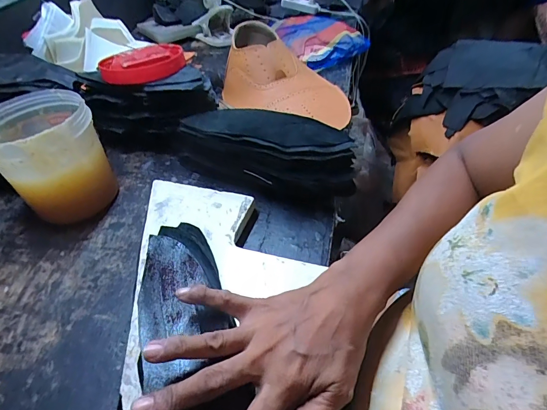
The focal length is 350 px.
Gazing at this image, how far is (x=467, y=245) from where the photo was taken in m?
0.200

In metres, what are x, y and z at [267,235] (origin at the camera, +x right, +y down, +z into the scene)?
(-0.008, 0.036, 0.411)

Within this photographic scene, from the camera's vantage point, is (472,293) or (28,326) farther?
(28,326)

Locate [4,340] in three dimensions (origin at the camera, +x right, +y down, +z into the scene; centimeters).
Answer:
(-26.3, 13.2, 34.0)

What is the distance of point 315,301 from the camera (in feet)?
0.880

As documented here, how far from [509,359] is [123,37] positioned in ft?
2.879

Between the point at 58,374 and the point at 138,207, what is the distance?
0.695 ft

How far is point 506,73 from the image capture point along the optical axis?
0.855 meters

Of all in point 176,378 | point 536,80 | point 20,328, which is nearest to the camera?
point 176,378

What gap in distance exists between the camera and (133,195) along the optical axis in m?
0.480

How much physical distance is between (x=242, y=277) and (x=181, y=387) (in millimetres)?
131

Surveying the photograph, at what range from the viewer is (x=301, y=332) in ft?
0.827

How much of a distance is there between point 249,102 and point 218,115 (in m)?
0.169

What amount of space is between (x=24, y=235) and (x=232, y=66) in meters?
0.407

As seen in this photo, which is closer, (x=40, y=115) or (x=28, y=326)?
(x=28, y=326)

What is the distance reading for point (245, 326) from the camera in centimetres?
26.5

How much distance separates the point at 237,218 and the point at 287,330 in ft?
0.578

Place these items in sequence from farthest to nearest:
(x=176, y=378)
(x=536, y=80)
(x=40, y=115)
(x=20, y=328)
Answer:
(x=536, y=80), (x=40, y=115), (x=20, y=328), (x=176, y=378)

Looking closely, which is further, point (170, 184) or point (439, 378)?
point (170, 184)

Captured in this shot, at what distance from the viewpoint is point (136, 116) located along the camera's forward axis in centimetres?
50.0

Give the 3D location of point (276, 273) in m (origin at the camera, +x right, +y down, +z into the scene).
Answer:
(0.003, 0.068, 0.345)

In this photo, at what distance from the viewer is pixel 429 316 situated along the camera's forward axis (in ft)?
0.672

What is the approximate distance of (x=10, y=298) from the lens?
37.5 centimetres
